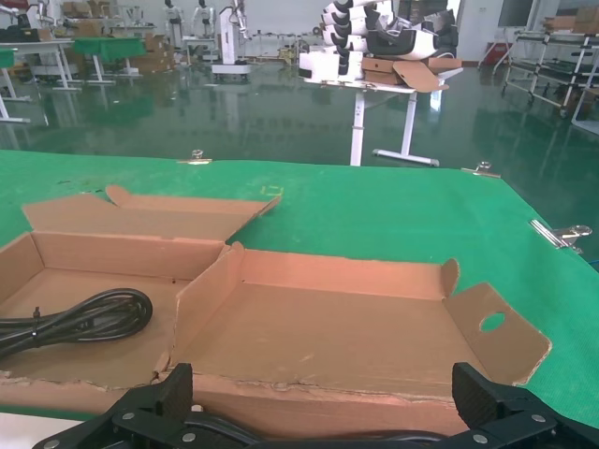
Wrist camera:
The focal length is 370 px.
Question: Need depth of the point at (x=33, y=34) from the camera. Give it in m.
Answer: 4.24 m.

Question: Find the real distance, not the image one, between the point at (x=33, y=34) and the point at (x=513, y=376). Give it in m.
Answer: 5.68 m.

Question: The point at (x=460, y=15) further away than the point at (x=399, y=110)?
Answer: Yep.

Question: How far away does the point at (x=513, y=376) sit from the point where this was shot in m?
Answer: 0.25 m.

